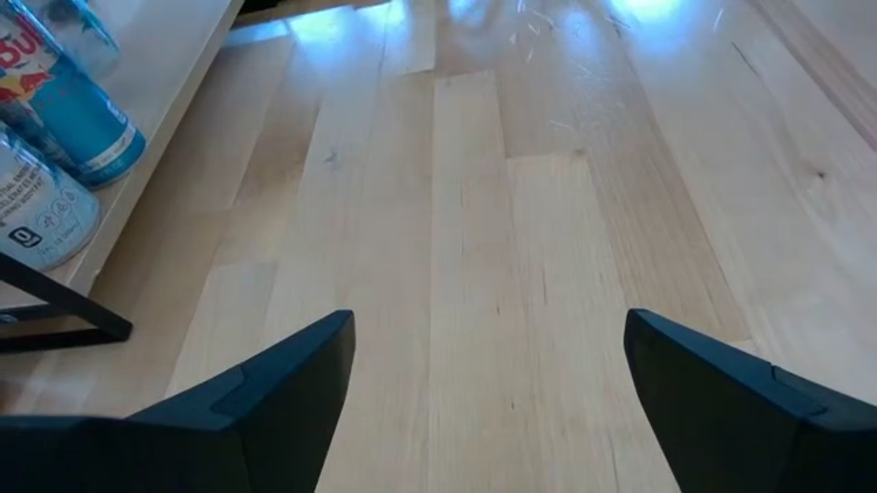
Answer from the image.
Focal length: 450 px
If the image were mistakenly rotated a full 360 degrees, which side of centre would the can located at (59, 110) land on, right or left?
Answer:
Left
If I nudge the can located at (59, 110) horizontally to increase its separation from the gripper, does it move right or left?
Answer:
Left
